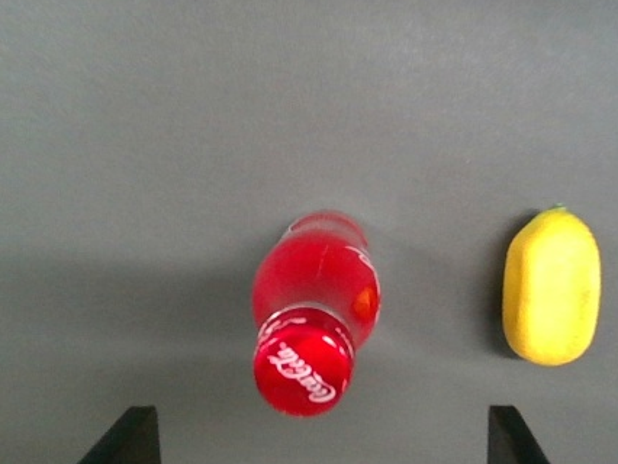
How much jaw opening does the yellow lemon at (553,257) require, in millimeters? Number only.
50
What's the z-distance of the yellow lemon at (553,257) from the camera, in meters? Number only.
0.296
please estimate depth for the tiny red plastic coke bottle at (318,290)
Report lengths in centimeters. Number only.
17.8
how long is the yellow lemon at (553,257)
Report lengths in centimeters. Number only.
8.5
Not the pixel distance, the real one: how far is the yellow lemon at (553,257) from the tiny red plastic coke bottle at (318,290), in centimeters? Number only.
16.7
